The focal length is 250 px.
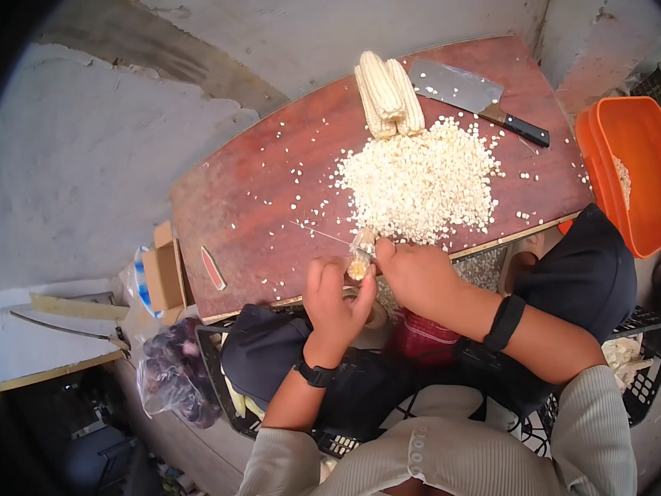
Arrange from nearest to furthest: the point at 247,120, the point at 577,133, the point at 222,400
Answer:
the point at 577,133
the point at 247,120
the point at 222,400

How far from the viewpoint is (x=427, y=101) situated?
1.234ft

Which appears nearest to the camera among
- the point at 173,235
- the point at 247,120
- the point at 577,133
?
the point at 577,133

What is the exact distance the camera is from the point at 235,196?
0.54 metres

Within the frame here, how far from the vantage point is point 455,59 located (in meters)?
0.34

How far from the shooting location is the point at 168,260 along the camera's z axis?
0.84 m

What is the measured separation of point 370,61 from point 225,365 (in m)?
0.56

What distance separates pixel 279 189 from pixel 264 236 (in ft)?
0.34

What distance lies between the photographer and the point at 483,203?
36.0cm

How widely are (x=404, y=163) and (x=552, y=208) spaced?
288 mm

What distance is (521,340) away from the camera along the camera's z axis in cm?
19.7

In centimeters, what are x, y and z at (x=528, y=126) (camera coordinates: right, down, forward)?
(33.4, -21.5, 29.8)

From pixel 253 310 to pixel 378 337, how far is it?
0.44 metres

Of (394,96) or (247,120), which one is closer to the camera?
(394,96)

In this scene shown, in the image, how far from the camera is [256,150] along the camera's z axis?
0.51 m

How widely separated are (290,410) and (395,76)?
557 mm

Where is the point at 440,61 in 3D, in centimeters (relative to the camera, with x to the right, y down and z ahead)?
(20.0, -36.2, 35.5)

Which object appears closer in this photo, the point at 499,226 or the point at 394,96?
the point at 394,96

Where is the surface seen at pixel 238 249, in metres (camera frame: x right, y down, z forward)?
(-0.208, 0.002, 0.547)

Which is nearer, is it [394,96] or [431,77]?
[394,96]

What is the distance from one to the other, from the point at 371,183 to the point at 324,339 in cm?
26.2

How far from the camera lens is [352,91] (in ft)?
1.40

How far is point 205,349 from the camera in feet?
2.35
